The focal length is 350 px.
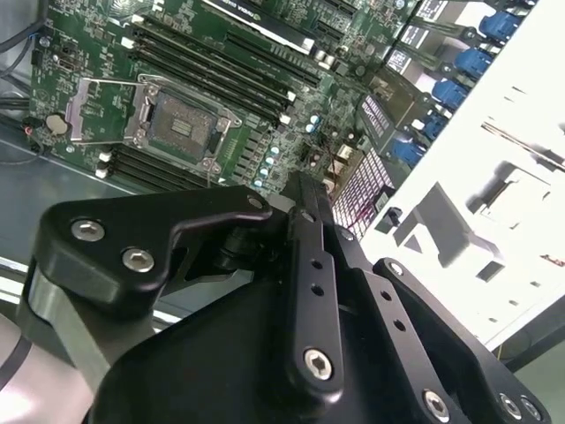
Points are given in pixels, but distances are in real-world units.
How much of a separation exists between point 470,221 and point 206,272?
0.386 metres

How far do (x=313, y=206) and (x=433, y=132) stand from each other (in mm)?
124

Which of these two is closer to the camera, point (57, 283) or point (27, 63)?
point (57, 283)

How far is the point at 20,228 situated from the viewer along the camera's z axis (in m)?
0.389

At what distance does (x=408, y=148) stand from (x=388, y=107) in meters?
0.047

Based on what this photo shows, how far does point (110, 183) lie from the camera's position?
1.237 ft

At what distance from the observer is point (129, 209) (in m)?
0.082

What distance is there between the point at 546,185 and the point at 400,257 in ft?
0.570

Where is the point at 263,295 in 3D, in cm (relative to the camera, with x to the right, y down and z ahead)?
(-0.4, 2.1, 8.5)

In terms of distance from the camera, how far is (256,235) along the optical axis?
0.358 feet

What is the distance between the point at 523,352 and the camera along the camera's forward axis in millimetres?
1743

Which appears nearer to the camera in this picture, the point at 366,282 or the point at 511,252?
the point at 366,282

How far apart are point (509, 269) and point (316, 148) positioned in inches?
12.32

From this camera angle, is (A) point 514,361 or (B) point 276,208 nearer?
(B) point 276,208

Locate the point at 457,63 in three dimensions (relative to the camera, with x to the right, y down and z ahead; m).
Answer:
(0.101, -0.084, 0.199)

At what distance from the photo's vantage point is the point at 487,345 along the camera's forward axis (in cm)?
52.9

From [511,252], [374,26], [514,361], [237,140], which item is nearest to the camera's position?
[374,26]

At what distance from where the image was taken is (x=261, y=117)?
0.333 meters

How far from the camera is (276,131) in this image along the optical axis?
1.132 ft

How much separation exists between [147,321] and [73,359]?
0.051 feet

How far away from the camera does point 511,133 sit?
0.349 meters

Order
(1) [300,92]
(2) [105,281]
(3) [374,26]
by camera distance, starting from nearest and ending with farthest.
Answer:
(2) [105,281] → (3) [374,26] → (1) [300,92]

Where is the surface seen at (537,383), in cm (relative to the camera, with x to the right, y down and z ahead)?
(126.8, 86.0, 171.3)
